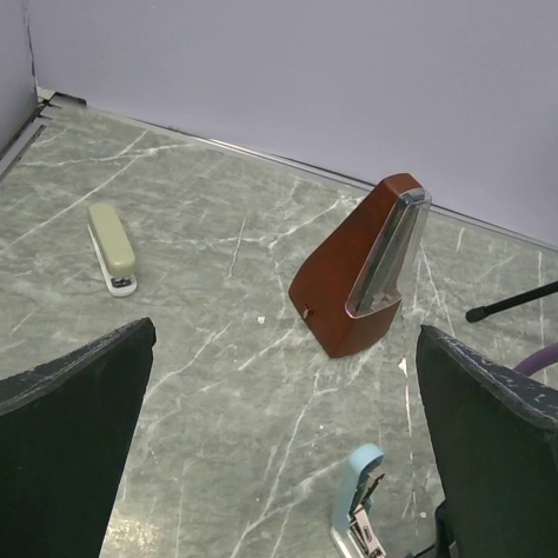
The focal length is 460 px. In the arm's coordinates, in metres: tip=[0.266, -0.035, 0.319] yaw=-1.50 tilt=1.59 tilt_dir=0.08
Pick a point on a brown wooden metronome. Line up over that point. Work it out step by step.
Brown wooden metronome: pixel (344, 293)
Going straight down, the gripper lands at: (171, 531)
Gap right in the image: about 0.125 m
Gap up in the image: about 0.216 m
Image right, in the arm's axes = (cos(yaw), sin(yaw)) = (cos(-1.50), sin(-1.50)) = (0.071, -0.997)
Image up, in the arm's axes = (-sin(yaw), cos(yaw)) = (0.997, 0.071)
Move = gap right * image right + gap up * image up = 0.125 * (0.071, -0.997) + 0.216 * (0.997, 0.071) = (0.224, -0.109) m
New position = tip + move = (0.266, -0.035) + (0.224, -0.109) = (0.490, -0.144) m
Length of the move = sqrt(0.224^2 + (-0.109)^2) = 0.249 m
Lined up before the move (within 0.02 m)? 0.249 >= 0.02, so no
